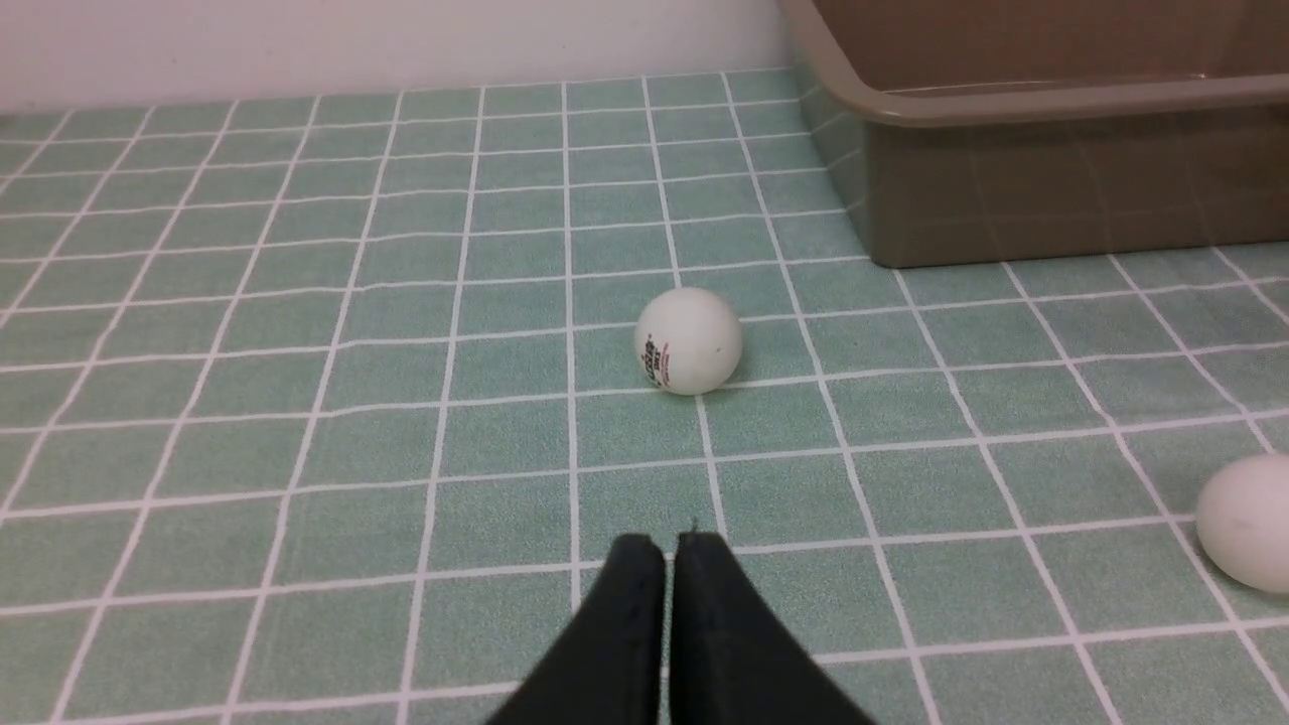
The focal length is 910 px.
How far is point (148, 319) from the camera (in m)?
0.371
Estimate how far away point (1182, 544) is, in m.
0.288
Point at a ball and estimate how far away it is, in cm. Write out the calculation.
Location: (687, 328)
Edges: (633, 341), (741, 341)
Size in the image = 741 − 633 = 108 px
Physical size ≈ 3.8 cm
Depth = focal length × physical size / size in the image = 910 × 3.8 / 108 = 32.0 cm
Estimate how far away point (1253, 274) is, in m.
0.400
